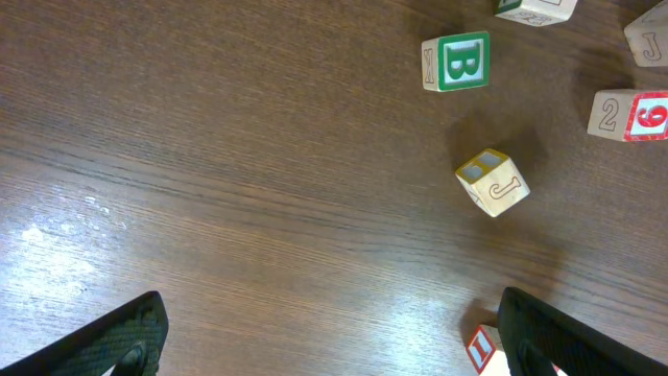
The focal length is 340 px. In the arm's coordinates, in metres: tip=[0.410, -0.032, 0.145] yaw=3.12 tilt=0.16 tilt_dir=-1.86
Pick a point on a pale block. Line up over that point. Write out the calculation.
Pale block: at (491, 178)
Where the gripper would land: (324, 171)
Error right in the image: about 0.107 m
Error up in the image: about 0.004 m
Image right, in the arm's axes = (cos(yaw), sin(yaw)) = (cos(3.12), sin(3.12)) = (-1.000, 0.022)
Image up, in the arm's axes = (-sin(yaw), cos(yaw)) = (-0.022, -1.000)
Move = error right * image right + error up * image up = 0.107 * (-1.000, 0.022) + 0.004 * (-0.022, -1.000) = (-0.107, -0.002) m
New position = tip + move = (0.410, -0.032) + (-0.107, -0.002) = (0.303, -0.034) m
Length of the move = sqrt((-0.107)^2 + (-0.002)^2) = 0.107 m
Lined up before the move (within 0.02 m)? 0.107 >= 0.02, so no
